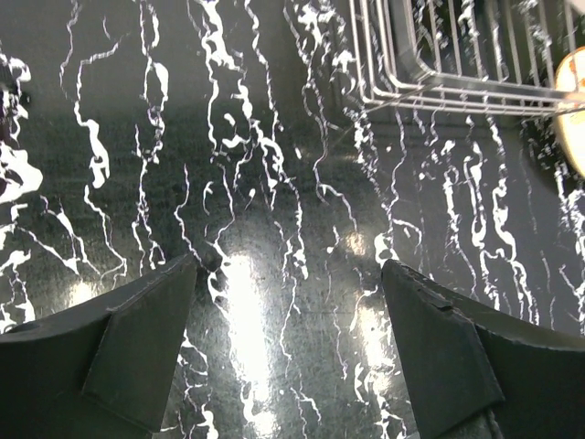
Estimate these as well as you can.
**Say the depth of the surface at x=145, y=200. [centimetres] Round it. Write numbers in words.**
twenty-eight centimetres

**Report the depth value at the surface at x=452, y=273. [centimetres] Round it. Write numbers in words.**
thirty-nine centimetres

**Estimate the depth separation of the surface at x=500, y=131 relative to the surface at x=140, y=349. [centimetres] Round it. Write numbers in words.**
thirty-four centimetres

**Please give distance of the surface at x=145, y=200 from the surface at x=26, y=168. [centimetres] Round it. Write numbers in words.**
eight centimetres

